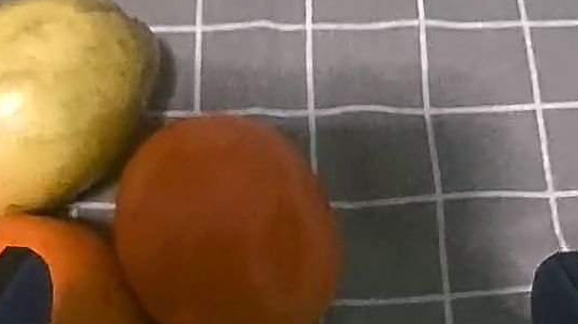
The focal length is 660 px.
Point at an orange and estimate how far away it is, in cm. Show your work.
Position in the image: (226, 233)
Edge pixels: (123, 267), (328, 204)
Size in pixels = √((328 - 123)² + (267 - 204)²) = 214 px
Physical size ≈ 5.4 cm
Depth = focal length × physical size / size in pixels = 660 × 5.4 / 214 = 16.7 cm
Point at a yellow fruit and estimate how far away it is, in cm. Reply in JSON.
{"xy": [30, 98], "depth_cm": 16.4}
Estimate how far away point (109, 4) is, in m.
0.19
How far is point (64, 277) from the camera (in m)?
0.15
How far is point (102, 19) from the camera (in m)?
0.18
